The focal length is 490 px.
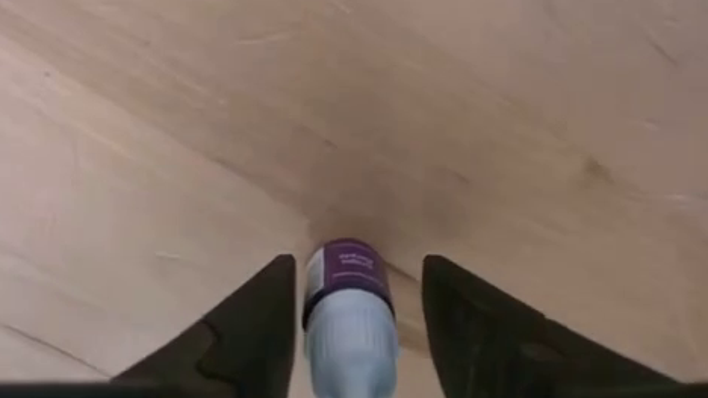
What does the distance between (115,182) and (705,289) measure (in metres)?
0.142

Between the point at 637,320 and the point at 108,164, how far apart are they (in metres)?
0.132

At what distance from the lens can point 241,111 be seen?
0.338 ft

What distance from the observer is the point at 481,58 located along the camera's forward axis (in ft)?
0.337

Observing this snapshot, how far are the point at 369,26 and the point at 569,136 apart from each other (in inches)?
1.96

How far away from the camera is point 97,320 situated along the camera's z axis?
0.117m

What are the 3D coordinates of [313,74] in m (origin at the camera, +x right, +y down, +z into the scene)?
(-0.009, -0.026, 0.102)

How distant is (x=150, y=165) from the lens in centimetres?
10.5

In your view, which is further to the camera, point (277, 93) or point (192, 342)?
point (277, 93)

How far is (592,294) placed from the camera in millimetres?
122

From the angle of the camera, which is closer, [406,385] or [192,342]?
[192,342]

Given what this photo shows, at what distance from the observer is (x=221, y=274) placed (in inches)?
4.51

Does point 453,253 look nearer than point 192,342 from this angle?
No

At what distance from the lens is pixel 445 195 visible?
4.40 inches

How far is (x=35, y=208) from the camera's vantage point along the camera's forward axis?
0.107m

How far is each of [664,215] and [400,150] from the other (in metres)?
0.064

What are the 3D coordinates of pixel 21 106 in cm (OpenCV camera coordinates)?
(-7.1, -2.0, 10.0)
